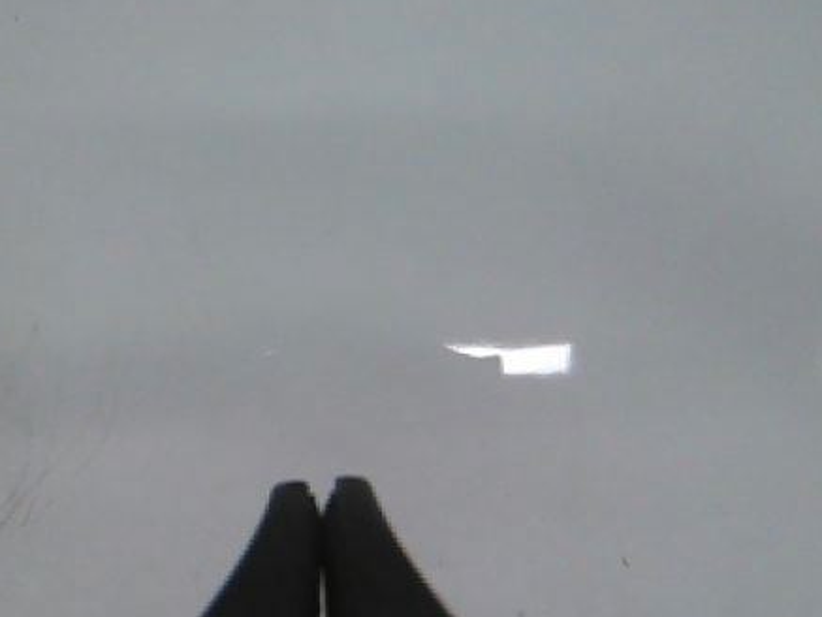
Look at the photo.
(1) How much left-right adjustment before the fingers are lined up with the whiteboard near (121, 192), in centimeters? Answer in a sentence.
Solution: The lateral offset of the whiteboard near (121, 192) from the gripper fingertips is 6 centimeters to the left.
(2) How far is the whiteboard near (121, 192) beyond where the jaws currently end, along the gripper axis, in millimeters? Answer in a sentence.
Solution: Along where the gripper points, the separation between its tips and the whiteboard near (121, 192) is 201 millimeters.
